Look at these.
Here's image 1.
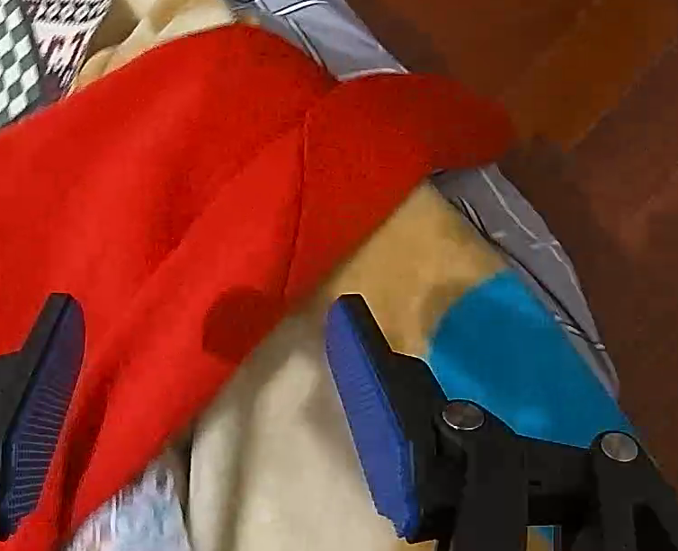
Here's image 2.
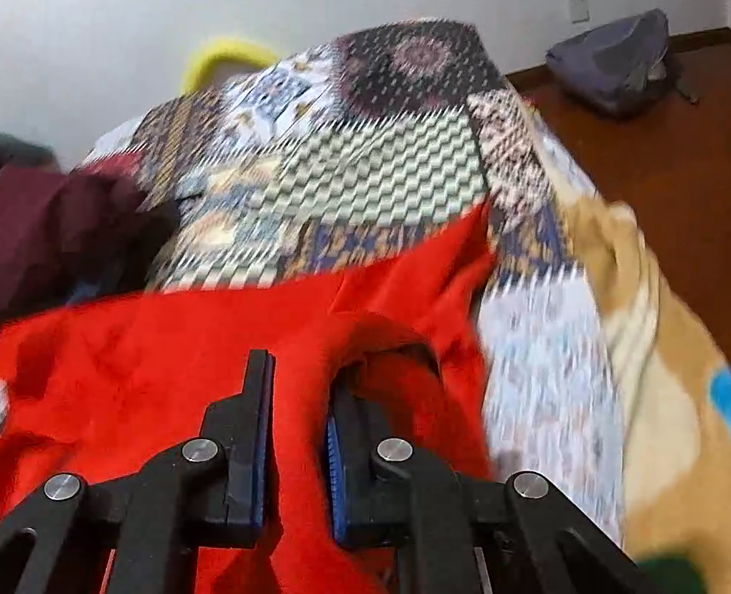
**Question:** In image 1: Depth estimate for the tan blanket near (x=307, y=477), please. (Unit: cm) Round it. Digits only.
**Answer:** 16

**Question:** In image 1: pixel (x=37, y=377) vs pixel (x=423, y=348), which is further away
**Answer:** pixel (x=423, y=348)

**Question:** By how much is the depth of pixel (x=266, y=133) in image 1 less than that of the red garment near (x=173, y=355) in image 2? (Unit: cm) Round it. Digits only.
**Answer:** 17

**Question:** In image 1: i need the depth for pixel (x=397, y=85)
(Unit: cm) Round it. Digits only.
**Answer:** 22

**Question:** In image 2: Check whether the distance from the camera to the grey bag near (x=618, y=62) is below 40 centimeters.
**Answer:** No

